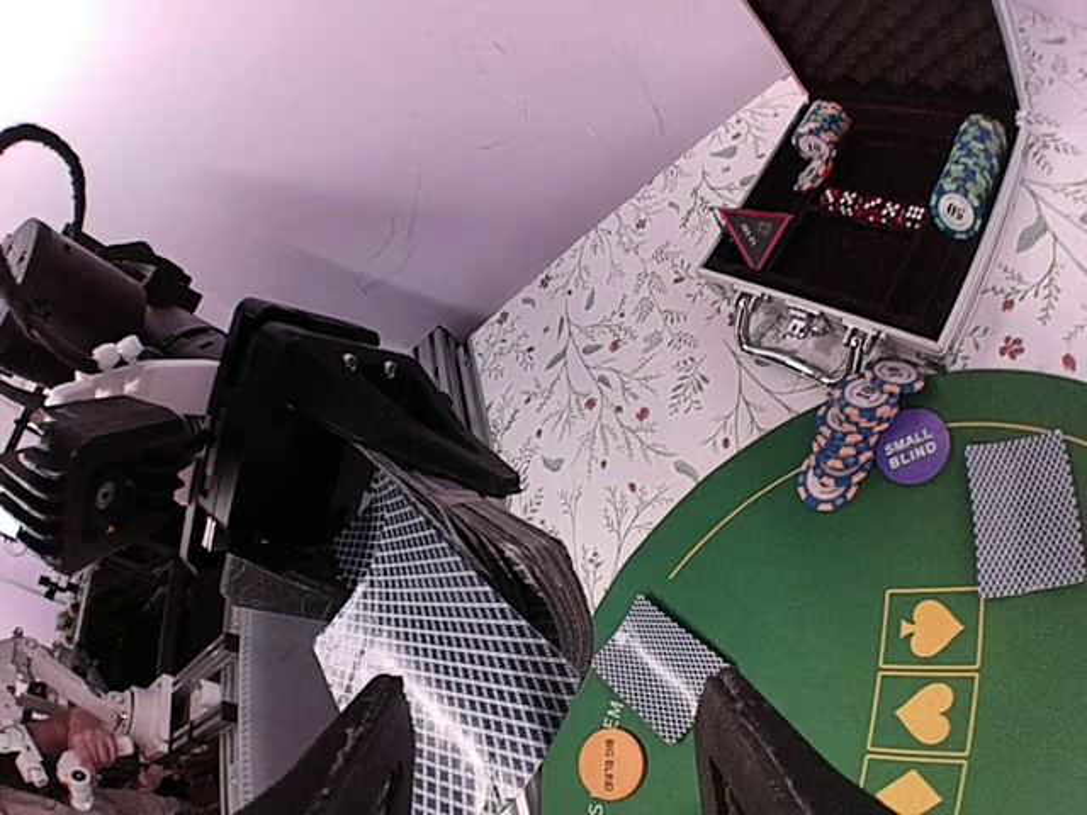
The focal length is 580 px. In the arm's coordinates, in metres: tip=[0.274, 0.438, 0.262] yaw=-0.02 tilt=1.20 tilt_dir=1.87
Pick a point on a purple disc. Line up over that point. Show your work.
Purple disc: at (914, 445)
Spot straight below the gripper: (555, 700)
Gap right in the picture ≈ 0.077 m
Gap up in the picture ≈ 0.138 m
Picture right, in the arm's axes = (cos(yaw), sin(yaw)) = (cos(-0.02), sin(-0.02)) = (1.000, -0.020)
Picture up, in the arm's axes = (-sin(yaw), cos(yaw)) = (0.020, 1.000)
Move = gap right · picture right + gap up · picture up = 0.077 · (1.000, -0.020) + 0.138 · (0.020, 1.000) = (0.080, 0.136) m
New position = tip + move = (0.274, 0.438) + (0.080, 0.136) = (0.354, 0.574) m
Length of the move = √(0.080² + 0.136²) = 0.158 m
Lined up before the move (within 0.02 m)? 0.158 ≥ 0.02, so no
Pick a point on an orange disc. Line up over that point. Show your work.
Orange disc: at (613, 756)
Spot straight below the gripper: (555, 700)
Gap right in the picture ≈ -0.147 m (measured parallel to the ground, though from here the point appears right of the landing spot)
Gap up in the picture ≈ 0.000 m
Picture right, in the arm's axes = (cos(yaw), sin(yaw)) = (cos(-0.02), sin(-0.02)) = (1.000, -0.020)
Picture up, in the arm's axes = (-sin(yaw), cos(yaw)) = (0.020, 1.000)
Move = gap right · picture right + gap up · picture up = -0.147 · (1.000, -0.020) + 0.000 · (0.020, 1.000) = (-0.147, 0.003) m
New position = tip + move = (0.274, 0.438) + (-0.147, 0.003) = (0.127, 0.441) m
Length of the move = √((-0.147)² + 0.003²) = 0.147 m
Lined up before the move (within 0.02 m)? 0.147 ≥ 0.02, so no
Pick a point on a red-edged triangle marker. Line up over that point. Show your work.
Red-edged triangle marker: at (756, 233)
Spot straight below the gripper: (555, 700)
Gap right in the picture ≈ 0.036 m
Gap up in the picture ≈ 0.339 m
Picture right, in the arm's axes = (cos(yaw), sin(yaw)) = (cos(-0.02), sin(-0.02)) = (1.000, -0.020)
Picture up, in the arm's axes = (-sin(yaw), cos(yaw)) = (0.020, 1.000)
Move = gap right · picture right + gap up · picture up = 0.036 · (1.000, -0.020) + 0.339 · (0.020, 1.000) = (0.043, 0.338) m
New position = tip + move = (0.274, 0.438) + (0.043, 0.338) = (0.317, 0.776) m
Length of the move = √(0.043² + 0.338²) = 0.341 m
Lined up before the move (within 0.02 m)? 0.341 ≥ 0.02, so no
